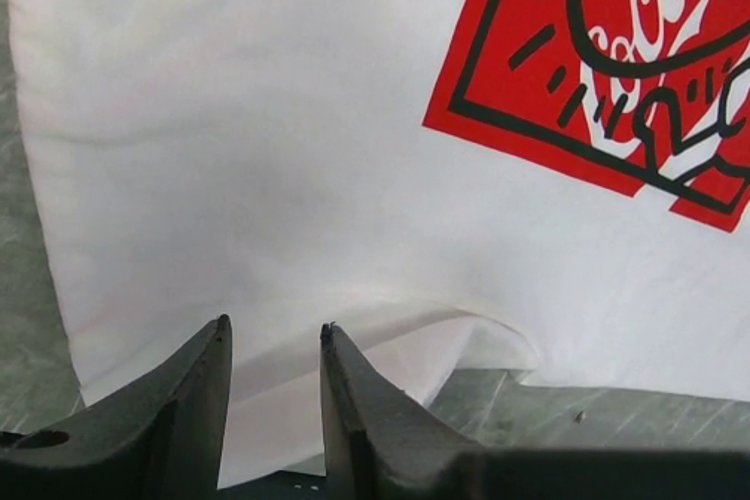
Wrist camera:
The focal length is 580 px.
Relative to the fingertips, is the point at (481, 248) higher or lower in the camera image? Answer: higher
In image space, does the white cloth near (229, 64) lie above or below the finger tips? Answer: above
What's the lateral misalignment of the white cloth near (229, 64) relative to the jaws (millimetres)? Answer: left 20
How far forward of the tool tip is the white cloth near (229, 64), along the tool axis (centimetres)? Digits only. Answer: 10.7
